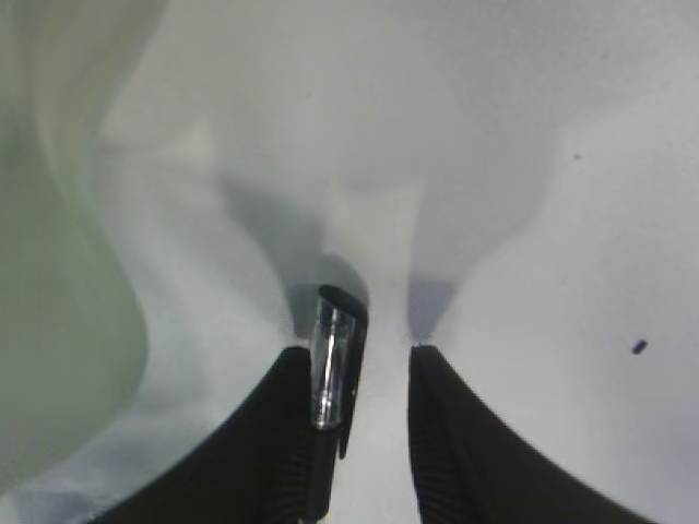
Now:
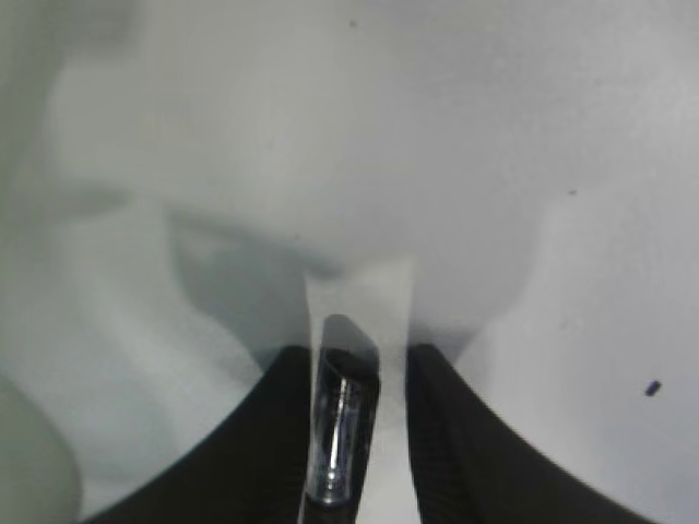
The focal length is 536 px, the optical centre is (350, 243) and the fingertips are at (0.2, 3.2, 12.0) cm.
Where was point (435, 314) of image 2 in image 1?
[428, 262]
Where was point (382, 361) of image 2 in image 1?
[373, 302]
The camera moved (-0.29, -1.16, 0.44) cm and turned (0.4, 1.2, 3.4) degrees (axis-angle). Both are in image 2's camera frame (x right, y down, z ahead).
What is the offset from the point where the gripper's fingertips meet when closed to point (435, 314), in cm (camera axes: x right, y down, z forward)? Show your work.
Match in image 1: (428, 262)
Lens distortion: small
Without the rotation = (428, 262) rotated by (-0.4, -1.2, -3.4) degrees = (418, 261)
Parallax in y = 261 - 314 = -53 px
Pixels from centre = 261 - 243 = 18 px
Depth = (focal length * move down - pixels from centre * move ahead) / parallax = (536 * (-1.16) - 18 * 0.44) / (-53) = (-621.76 - 7.92) / (-53) = -629.68 / (-53) = 11.9 cm
Right of the camera = (x - centre x) * depth / focal length = (435 - 350) * 11.9 / 536 = 1.9 cm
Down from the camera = (y - centre y) * depth / focal length = (314 - 243) * 11.9 / 536 = 1.6 cm
Offset = (right, down, depth) - fingertips = (1.9, 1.6, 11.9) - (0.2, 3.2, 12.0) = (1.7, -1.6, -0.1) cm
If I closed now, would that point be between the fingertips? maybe
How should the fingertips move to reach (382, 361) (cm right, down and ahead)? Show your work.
Match in image 1: (373, 302)
Lens distortion: small
Without the rotation = (373, 302) rotated by (-0.4, -1.2, -3.4) degrees = (365, 305)
Parallax in y = 305 - 361 = -56 px
Pixels from centre = 305 - 243 = 62 px
Depth = (focal length * move down - pixels from centre * move ahead) / parallax = (536 * (-1.16) - 62 * 0.44) / (-56) = (-621.76 - 27.28) / (-56) = -649.04 / (-56) = 11.6 cm
Right of the camera = (x - centre x) * depth / focal length = (382 - 350) * 11.6 / 536 = 0.7 cm
Down from the camera = (y - centre y) * depth / focal length = (361 - 243) * 11.6 / 536 = 2.6 cm
Offset = (right, down, depth) - fingertips = (0.7, 2.6, 11.6) - (0.2, 3.2, 12.0) = (0.5, -0.6, -0.4) cm
If I closed now, would that point be between the fingertips? yes
